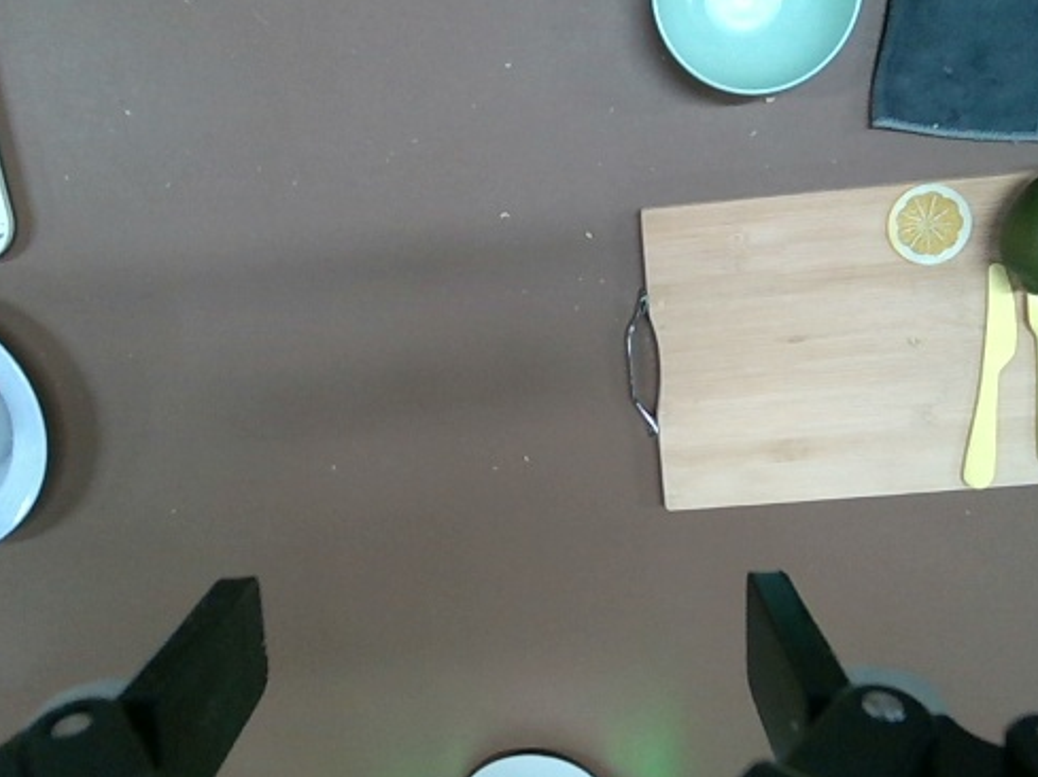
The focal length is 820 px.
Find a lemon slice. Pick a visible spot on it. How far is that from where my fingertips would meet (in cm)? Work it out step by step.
Where the fingertips would meet: pixel (506, 587), depth ≈ 16.4 cm
Lemon slice: pixel (930, 215), depth ≈ 58.5 cm
Forward = object depth − fingertip depth = 58.5 − 16.4 = 42.1 cm
Right of the fingertips ≈ 27.5 cm
Down from the fingertips ≈ -11.1 cm
Straight-line distance = √(forward² + right² + down²) = √(42.1² + 27.5² + (-11.1)²) = 51.5 cm
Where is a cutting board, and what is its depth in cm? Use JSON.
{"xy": [818, 353], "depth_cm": 61.2}
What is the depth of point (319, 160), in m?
0.612
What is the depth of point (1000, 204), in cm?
58.3
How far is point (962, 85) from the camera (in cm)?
57.4
